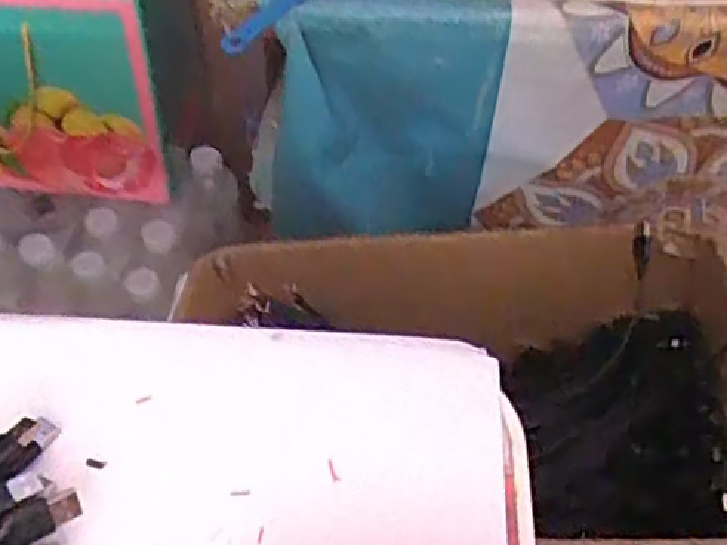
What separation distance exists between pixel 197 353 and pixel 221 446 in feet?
0.171

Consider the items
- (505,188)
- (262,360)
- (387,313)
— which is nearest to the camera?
(262,360)

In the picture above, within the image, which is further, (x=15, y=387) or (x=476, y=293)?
(x=476, y=293)

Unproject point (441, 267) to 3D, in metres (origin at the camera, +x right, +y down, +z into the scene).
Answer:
(0.066, -0.005, 0.753)

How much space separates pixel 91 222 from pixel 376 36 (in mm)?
405

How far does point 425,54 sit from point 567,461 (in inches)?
12.67

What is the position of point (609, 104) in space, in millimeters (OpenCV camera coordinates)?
(171, -118, 623)

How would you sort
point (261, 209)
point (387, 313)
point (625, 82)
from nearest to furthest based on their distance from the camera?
point (625, 82) → point (387, 313) → point (261, 209)

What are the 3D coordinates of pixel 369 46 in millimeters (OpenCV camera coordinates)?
(4, -149, 575)

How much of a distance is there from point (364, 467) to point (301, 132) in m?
0.344

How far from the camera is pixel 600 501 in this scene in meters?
0.675

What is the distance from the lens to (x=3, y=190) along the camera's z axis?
2.794 feet

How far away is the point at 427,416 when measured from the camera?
16.06 inches

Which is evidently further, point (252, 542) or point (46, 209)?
point (46, 209)

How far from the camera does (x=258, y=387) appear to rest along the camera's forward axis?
0.414 m

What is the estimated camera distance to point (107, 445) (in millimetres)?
393

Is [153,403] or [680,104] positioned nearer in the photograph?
[153,403]

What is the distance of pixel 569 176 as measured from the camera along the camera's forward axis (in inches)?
26.73

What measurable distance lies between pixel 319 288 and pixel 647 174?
288 mm

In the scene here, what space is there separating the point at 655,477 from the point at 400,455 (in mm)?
361

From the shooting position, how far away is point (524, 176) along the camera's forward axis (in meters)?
0.695

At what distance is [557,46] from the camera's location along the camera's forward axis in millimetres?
575

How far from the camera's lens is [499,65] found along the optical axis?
0.594 m
